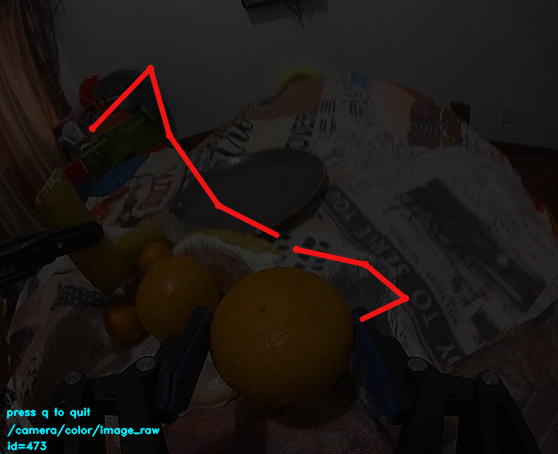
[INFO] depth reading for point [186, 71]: 134.4 centimetres
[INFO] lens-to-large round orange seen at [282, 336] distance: 8.6 centimetres
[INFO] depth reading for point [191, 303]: 16.2 centimetres
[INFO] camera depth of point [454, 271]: 17.4 centimetres
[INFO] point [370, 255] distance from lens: 19.5 centimetres
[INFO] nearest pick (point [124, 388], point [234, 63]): point [124, 388]
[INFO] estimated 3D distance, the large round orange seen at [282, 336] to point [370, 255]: 13.0 centimetres
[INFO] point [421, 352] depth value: 13.3 centimetres
